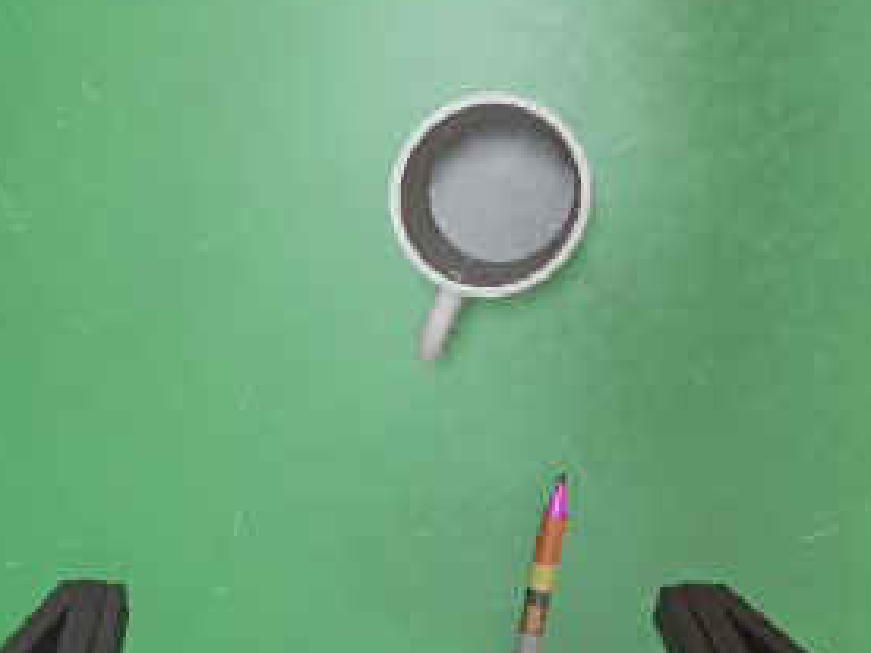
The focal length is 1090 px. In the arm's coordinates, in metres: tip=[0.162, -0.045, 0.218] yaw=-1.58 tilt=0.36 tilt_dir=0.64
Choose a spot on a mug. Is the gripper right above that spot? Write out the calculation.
Mug: pixel (487, 203)
Going straight down, the gripper lands at: (503, 286)
Offset right in the picture ≈ -0.012 m
Offset up in the picture ≈ 0.024 m
Picture right, in the arm's axes = (cos(yaw), sin(yaw)) = (cos(-1.58), sin(-1.58)) = (-0.009, -1.000)
Picture up, in the arm's axes = (-sin(yaw), cos(yaw)) = (1.000, -0.009)
Move = offset right × picture right + offset up × picture up = -0.012 × (-0.009, -1.000) + 0.024 × (1.000, -0.009) = (0.024, 0.012) m
New position = tip + move = (0.162, -0.045) + (0.024, 0.012) = (0.186, -0.033) m
Distance to move = √(0.024² + 0.012²) = 0.027 m
Lined up (within 0.02 m)? 0.027 ≥ 0.02, so no
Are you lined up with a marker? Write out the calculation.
Marker: pixel (534, 604)
Going straight down, the gripper lands at: (503, 286)
Offset right in the picture ≈ 0.018 m
Offset up in the picture ≈ -0.155 m
Picture right, in the arm's axes = (cos(yaw), sin(yaw)) = (cos(-1.58), sin(-1.58)) = (-0.009, -1.000)
Picture up, in the arm's axes = (-sin(yaw), cos(yaw)) = (1.000, -0.009)
Move = offset right × picture right + offset up × picture up = 0.018 × (-0.009, -1.000) + (-0.155) × (1.000, -0.009) = (-0.155, -0.017) m
New position = tip + move = (0.162, -0.045) + (-0.155, -0.017) = (0.007, -0.062) m
Distance to move = √((-0.155)² + (-0.017)²) = 0.156 m
Lined up (within 0.02 m)? 0.156 ≥ 0.02, so no
